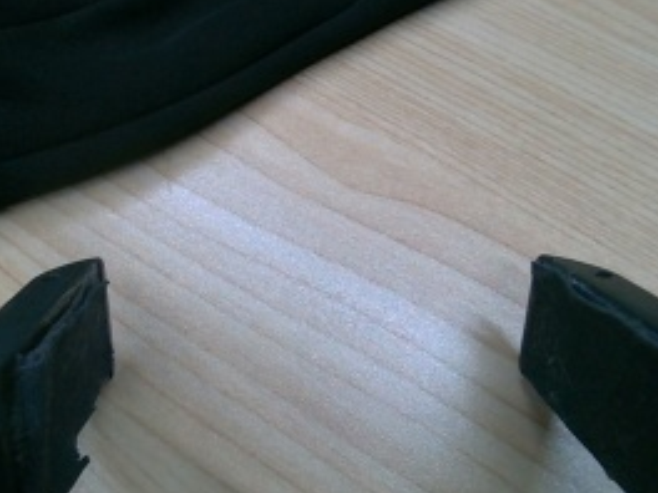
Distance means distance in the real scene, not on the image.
From point (x=554, y=220), how far is point (x=280, y=222)? about 6.1 centimetres
What distance separates point (x=507, y=285) from the camera? about 11.8 centimetres
Camera-to-point (x=33, y=175) range? about 10.9 centimetres
Say the depth of point (x=512, y=260). about 12.1 centimetres
Is point (x=554, y=220) nearer to the point the photo was taken from than point (x=300, y=486)? Write 1 for yes and 0 for no. 0
how far away is point (x=280, y=222) from the camera in this shot about 11.9 centimetres
